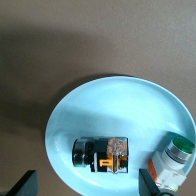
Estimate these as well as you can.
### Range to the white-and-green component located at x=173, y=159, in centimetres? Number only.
20

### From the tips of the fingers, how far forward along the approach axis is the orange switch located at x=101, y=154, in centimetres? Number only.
3

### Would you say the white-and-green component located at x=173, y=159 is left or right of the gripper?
right

